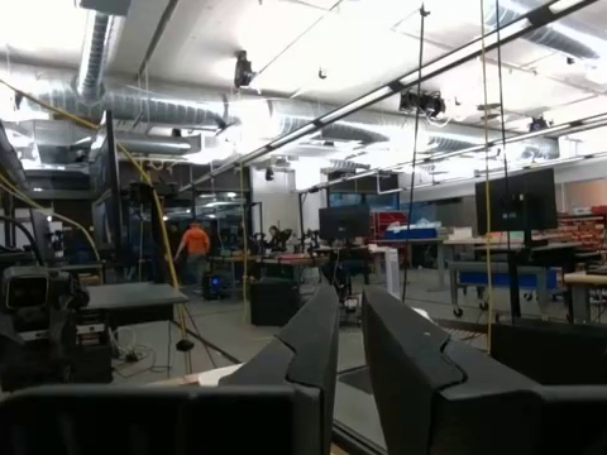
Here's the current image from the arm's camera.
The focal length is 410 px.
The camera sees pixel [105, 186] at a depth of 1.19m.
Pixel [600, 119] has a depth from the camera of 4.82m.
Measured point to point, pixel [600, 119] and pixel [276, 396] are 6.14m apart.
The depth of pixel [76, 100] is 4.15m.
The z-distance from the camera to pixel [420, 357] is 0.07m.
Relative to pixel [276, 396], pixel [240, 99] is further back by 4.81m.
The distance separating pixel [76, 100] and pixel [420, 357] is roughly 4.85m.
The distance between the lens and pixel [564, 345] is 2.01m.
